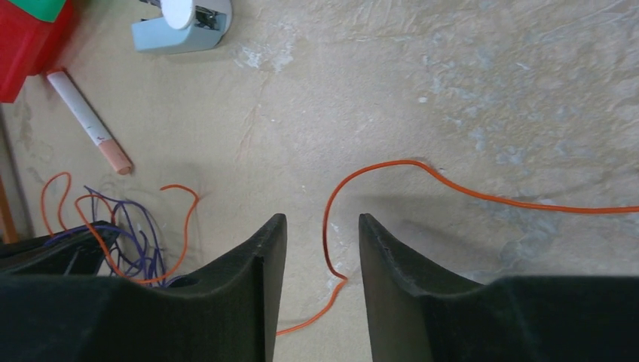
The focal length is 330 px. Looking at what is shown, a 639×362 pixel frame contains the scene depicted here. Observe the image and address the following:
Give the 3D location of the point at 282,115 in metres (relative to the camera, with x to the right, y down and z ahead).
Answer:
(-0.024, -0.039, 0.181)

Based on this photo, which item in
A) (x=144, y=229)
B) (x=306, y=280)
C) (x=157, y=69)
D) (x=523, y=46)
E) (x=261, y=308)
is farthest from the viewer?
(x=144, y=229)

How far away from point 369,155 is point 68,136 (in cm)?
30.9

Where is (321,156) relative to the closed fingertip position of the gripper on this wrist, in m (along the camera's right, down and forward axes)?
(-0.001, -0.031, 0.024)

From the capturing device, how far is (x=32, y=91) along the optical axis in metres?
0.330

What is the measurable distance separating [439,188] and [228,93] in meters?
0.134

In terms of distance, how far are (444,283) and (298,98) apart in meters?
0.130

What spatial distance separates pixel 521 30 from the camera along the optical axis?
0.120m

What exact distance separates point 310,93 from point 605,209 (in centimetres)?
13.3

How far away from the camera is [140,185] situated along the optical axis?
264 mm

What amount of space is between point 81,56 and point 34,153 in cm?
16.2

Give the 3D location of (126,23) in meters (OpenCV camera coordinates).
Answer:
(-0.144, -0.118, 0.234)

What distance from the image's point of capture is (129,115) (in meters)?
0.253

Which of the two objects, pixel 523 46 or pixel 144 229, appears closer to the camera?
pixel 523 46

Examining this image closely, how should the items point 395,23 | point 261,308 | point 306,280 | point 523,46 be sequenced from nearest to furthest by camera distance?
point 261,308
point 523,46
point 395,23
point 306,280

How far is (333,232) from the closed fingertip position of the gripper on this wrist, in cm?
3.1

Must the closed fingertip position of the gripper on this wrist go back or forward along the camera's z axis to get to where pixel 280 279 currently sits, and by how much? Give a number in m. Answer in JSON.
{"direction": "back", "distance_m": 0.027}

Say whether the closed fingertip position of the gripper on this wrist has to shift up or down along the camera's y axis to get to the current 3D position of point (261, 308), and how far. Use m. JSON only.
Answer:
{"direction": "down", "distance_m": 0.017}

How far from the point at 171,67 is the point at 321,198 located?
5.50 inches

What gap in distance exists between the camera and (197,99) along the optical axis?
0.212m

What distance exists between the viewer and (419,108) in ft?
0.471

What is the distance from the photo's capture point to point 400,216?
15.8cm

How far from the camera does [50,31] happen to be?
0.801 ft

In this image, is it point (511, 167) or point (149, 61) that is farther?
point (149, 61)

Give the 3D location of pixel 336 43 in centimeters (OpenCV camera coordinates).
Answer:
(0.5, -6.9, 15.7)

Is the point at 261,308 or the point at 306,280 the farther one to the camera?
the point at 306,280

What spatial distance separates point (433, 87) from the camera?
0.139 metres
